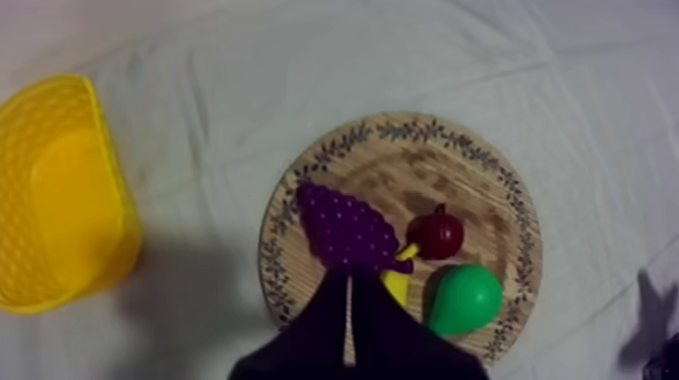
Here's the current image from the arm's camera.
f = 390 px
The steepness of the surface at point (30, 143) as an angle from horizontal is 82 degrees.
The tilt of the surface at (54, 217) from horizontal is 1 degree.
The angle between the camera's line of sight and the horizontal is 76 degrees.
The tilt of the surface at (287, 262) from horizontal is 4 degrees.
